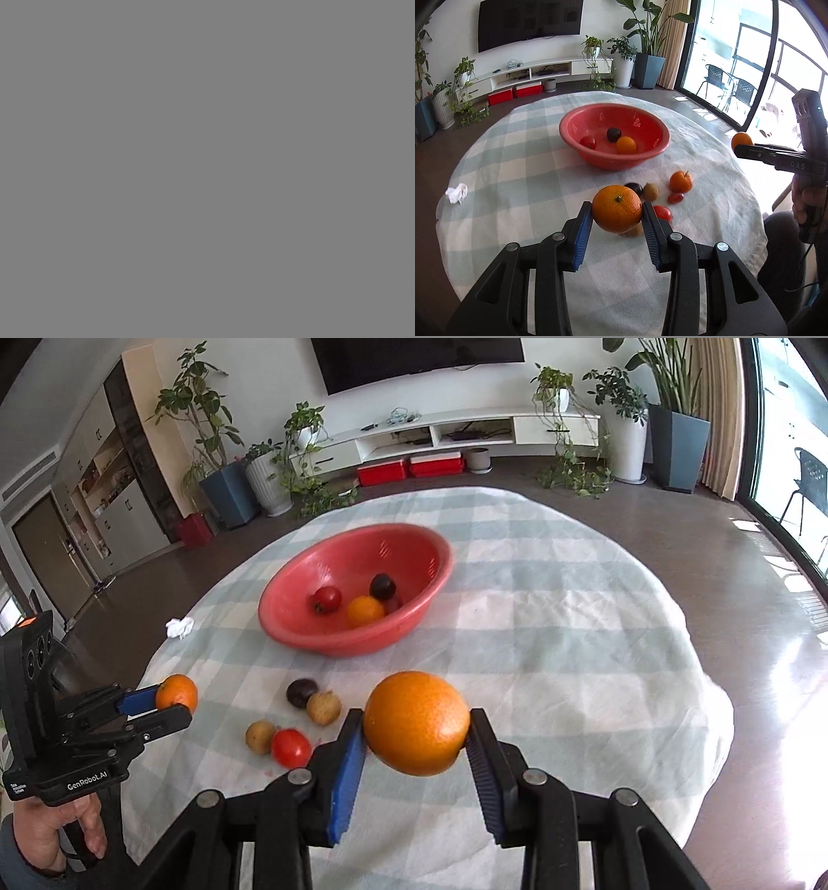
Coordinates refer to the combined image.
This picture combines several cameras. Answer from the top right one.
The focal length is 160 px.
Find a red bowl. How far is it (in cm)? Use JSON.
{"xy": [614, 122], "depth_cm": 36.0}
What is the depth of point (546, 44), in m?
1.463
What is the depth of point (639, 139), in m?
0.337
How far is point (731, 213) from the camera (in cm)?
22.5
